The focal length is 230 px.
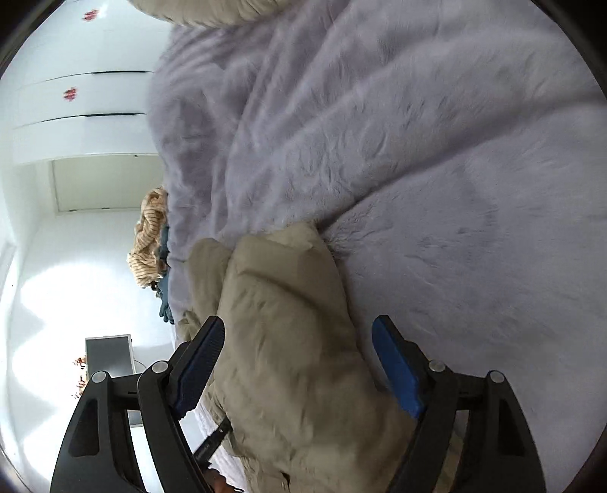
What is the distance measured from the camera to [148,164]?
2.01m

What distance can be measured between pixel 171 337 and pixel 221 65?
193.6 centimetres

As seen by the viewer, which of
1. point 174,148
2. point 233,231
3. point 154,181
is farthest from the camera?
point 154,181

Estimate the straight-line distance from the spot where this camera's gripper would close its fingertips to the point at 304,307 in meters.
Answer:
0.02

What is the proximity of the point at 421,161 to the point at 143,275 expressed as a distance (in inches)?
47.49

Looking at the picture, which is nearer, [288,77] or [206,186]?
[288,77]

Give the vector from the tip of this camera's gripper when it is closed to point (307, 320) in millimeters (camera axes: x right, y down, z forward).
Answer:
(5, 2, 13)

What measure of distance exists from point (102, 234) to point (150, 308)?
1.23 metres

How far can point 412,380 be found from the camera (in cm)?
6.7

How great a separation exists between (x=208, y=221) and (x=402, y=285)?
428 mm

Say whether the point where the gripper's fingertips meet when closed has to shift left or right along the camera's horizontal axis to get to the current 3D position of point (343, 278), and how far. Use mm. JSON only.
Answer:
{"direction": "right", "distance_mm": 34}

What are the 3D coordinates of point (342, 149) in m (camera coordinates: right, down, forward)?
(0.033, -0.083, 0.160)

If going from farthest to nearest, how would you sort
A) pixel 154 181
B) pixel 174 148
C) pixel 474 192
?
1. pixel 154 181
2. pixel 174 148
3. pixel 474 192

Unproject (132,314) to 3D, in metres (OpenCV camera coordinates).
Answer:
(-1.436, 0.486, 1.631)

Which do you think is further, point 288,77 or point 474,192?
point 288,77

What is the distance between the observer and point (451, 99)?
0.09 meters

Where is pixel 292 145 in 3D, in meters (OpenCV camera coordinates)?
(-0.005, -0.114, 0.215)

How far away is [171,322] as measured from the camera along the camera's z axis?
0.95 m

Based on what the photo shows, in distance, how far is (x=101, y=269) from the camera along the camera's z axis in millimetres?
1746

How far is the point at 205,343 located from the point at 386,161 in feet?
0.48

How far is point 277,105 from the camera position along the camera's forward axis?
241mm

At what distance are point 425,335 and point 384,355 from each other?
0.05 m

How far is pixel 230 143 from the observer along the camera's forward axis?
1.267ft

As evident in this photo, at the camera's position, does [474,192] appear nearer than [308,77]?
Yes

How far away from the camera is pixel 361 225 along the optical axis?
159 mm

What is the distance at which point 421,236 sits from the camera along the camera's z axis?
0.404 feet

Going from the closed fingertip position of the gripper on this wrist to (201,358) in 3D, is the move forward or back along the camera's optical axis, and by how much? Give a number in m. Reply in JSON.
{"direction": "back", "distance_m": 0.044}
